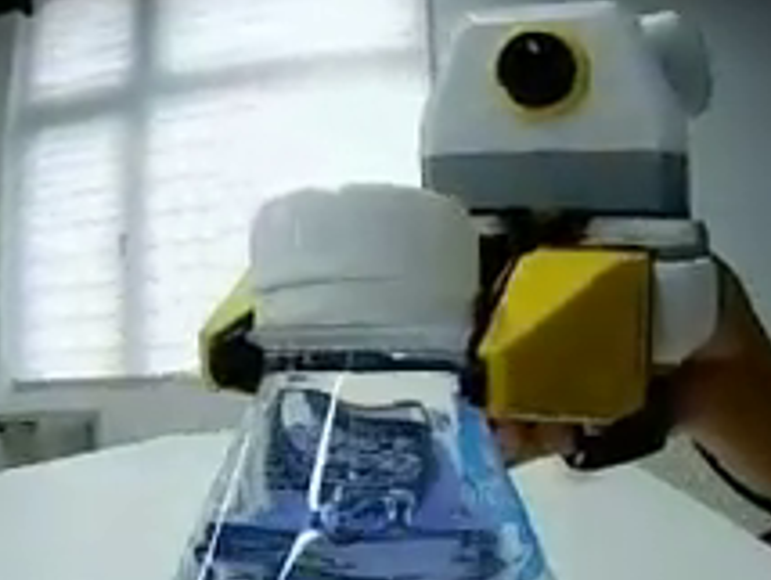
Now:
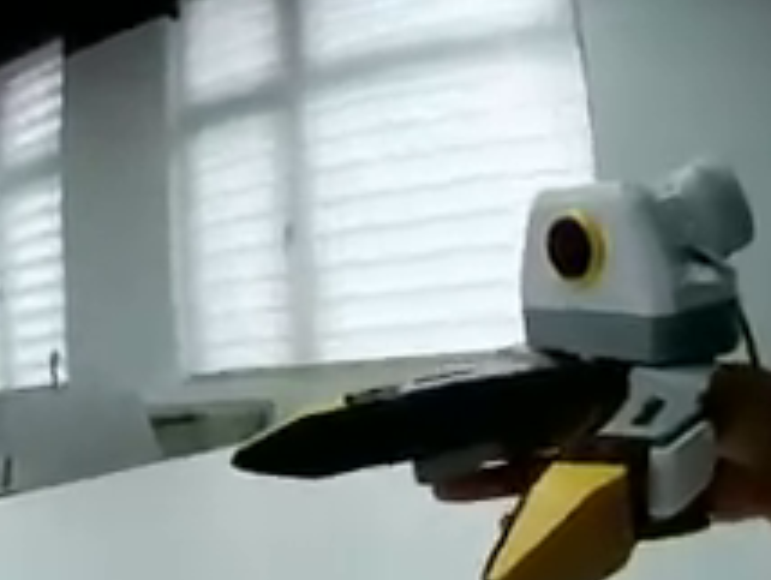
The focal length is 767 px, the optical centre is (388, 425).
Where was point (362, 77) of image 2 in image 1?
[213, 89]
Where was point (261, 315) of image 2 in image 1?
[88, 323]
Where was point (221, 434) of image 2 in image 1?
[52, 445]
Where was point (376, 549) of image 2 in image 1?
hidden
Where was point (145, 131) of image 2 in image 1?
out of view
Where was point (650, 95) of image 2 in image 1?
hidden
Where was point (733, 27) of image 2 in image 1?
hidden
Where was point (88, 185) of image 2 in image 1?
out of view
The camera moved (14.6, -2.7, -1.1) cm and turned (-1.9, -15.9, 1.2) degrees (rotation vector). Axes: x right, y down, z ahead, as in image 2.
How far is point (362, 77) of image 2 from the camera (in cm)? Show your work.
Same point in image 1: (213, 89)
Lens distortion: too large to triangulate
Estimated depth ~ 255.5 cm
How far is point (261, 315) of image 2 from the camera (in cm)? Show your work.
Same point in image 1: (88, 323)
Lens distortion: too large to triangulate
Estimated depth ~ 279.5 cm
